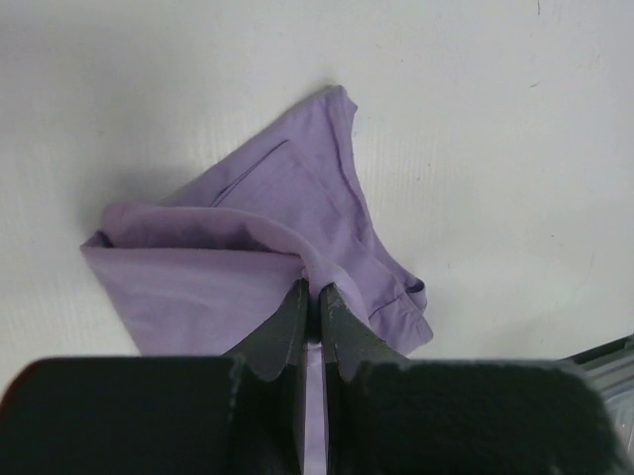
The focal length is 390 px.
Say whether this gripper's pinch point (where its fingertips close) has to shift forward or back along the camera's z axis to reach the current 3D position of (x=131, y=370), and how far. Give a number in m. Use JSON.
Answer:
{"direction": "back", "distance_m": 0.115}

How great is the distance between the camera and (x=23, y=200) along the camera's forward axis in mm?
242

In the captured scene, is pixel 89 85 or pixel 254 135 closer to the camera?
pixel 89 85

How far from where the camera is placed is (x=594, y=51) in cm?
40.1

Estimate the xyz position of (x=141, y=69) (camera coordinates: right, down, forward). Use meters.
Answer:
(-0.112, -0.112, 0.249)

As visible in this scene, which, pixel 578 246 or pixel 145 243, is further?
pixel 578 246

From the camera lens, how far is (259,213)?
1.006ft

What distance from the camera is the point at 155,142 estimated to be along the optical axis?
264 mm

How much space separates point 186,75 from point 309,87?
89mm

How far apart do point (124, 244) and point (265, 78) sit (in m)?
0.153

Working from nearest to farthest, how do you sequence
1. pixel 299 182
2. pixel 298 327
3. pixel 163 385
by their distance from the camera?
pixel 163 385 → pixel 298 327 → pixel 299 182

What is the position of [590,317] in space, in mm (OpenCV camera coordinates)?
(375, 100, 523)

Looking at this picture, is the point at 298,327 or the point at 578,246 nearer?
the point at 298,327

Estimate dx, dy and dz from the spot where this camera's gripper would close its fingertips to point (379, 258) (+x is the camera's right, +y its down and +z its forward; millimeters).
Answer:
(58, -4, 194)

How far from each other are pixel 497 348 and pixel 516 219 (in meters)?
0.157

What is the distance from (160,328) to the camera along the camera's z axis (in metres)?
0.290

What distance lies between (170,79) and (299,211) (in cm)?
12.9

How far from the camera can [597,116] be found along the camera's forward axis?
0.427 metres

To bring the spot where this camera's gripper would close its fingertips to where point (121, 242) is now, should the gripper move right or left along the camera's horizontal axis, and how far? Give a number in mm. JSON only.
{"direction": "left", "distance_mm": 129}

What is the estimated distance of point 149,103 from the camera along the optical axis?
0.842ft

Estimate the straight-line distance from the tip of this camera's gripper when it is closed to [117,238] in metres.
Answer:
0.173

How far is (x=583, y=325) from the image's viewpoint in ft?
1.710

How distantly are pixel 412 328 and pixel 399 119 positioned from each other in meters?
0.193

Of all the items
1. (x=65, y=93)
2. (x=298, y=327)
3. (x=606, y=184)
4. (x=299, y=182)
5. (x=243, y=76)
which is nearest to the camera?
(x=298, y=327)

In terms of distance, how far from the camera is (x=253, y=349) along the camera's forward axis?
82 mm

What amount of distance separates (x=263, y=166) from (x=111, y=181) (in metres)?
0.105

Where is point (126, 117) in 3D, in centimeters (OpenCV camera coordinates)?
(-12.4, -8.3, 25.3)
